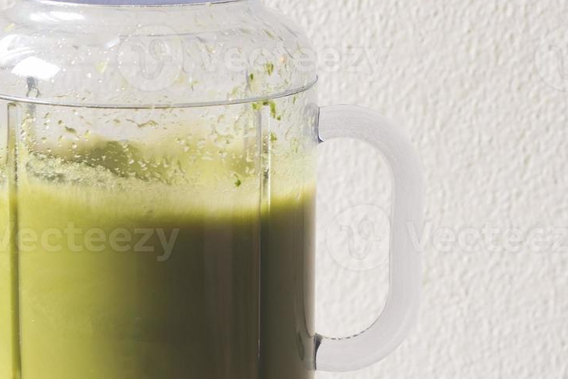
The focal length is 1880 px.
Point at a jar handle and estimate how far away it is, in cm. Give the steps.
Pixel: (398, 238)
Endpoints: (378, 359), (382, 117)
Size in pixels = √((382 - 378)² + (359 - 117)²) = 242 px
Real size ≈ 8.6 cm
Distance from the camera = focal length × real size / size in pixels = 1880 × 8.6 / 242 = 66.8 cm
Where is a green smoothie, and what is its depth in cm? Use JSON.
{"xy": [138, 303], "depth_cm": 60.9}
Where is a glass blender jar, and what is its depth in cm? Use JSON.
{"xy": [156, 222], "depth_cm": 60.5}
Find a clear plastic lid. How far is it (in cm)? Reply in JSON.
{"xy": [140, 41], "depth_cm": 62.1}
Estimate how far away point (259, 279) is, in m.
0.63
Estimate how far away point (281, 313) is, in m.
0.64
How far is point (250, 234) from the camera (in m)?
0.62
